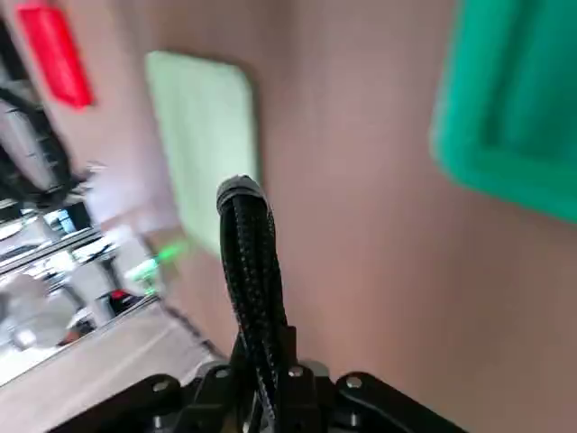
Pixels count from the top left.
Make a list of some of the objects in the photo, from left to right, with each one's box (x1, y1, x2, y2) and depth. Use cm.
1. red plastic object: [17, 5, 93, 108], 86.9 cm
2. light green cutting board: [146, 51, 258, 255], 53.1 cm
3. green plastic tray: [434, 0, 577, 221], 25.5 cm

